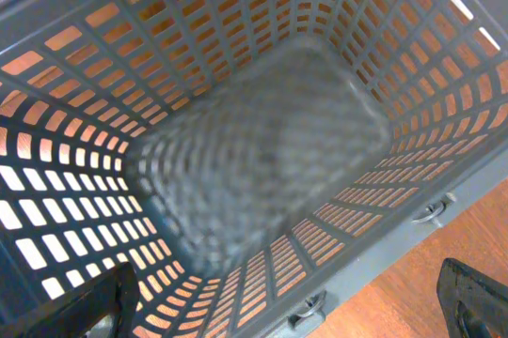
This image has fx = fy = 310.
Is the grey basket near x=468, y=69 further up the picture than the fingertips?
yes
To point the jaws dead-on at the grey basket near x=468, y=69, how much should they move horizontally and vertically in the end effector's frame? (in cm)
right 16.7 cm and up 3.2 cm
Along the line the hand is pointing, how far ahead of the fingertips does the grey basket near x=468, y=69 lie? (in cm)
around 22.6 cm
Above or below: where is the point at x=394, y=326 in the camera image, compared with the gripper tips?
below
